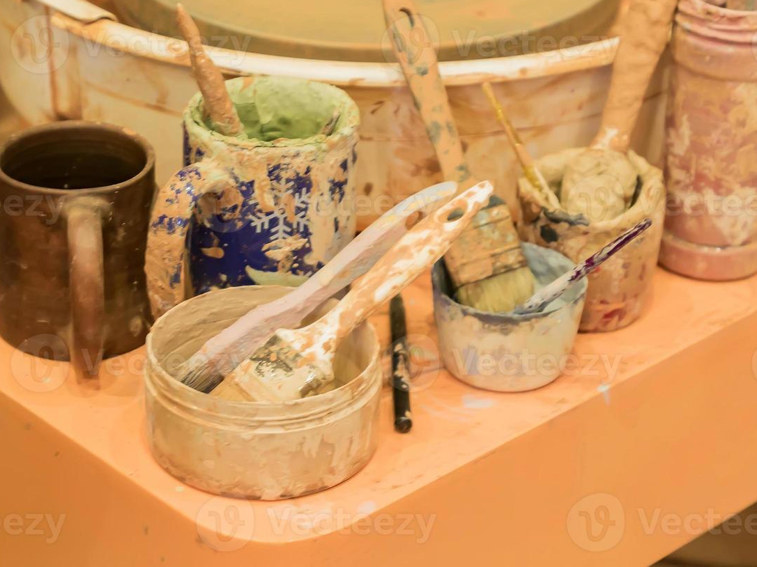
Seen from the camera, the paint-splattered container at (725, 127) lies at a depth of 89.7 cm.
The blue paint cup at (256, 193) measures 8.5 cm across.
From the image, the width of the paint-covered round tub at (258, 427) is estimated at 9.7 cm.
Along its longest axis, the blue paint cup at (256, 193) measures 12.8 cm.
